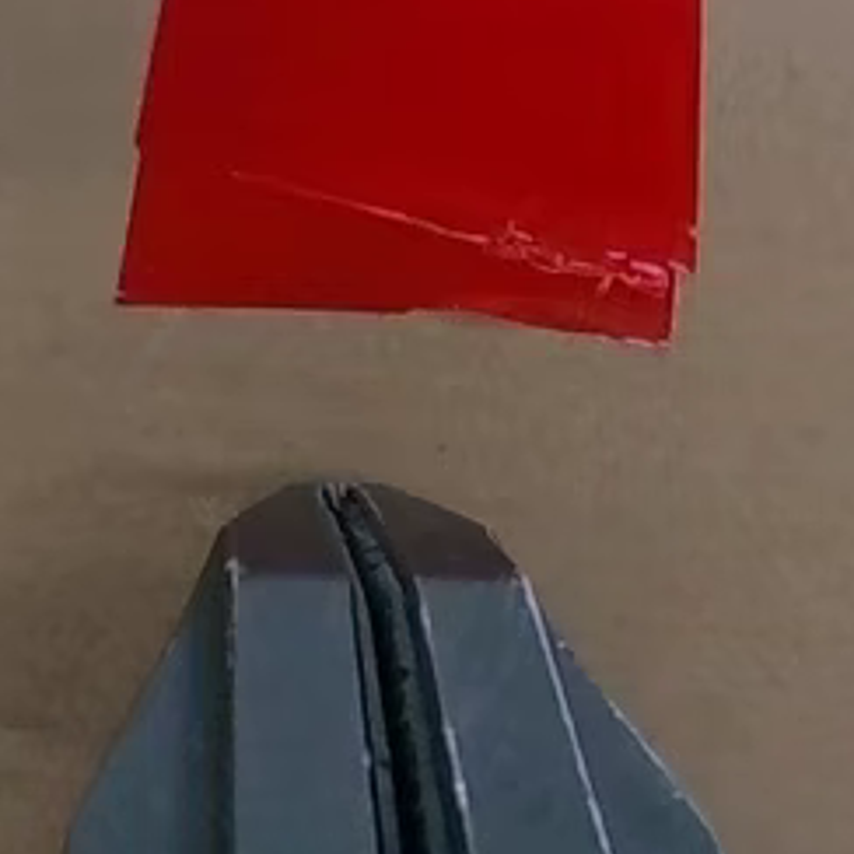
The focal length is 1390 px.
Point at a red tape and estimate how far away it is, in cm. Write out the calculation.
Position in the image: (428, 75)
Edges: (153, 70), (697, 111)
Size in pixels = √((697 − 153)² + (111 − 70)²) = 546 px
Real size ≈ 4.5 cm
Depth = focal length × real size / size in pixels = 1390 × 4.5 / 546 = 11.5 cm
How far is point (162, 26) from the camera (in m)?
0.116
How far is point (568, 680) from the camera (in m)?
0.071
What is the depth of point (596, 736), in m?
0.068
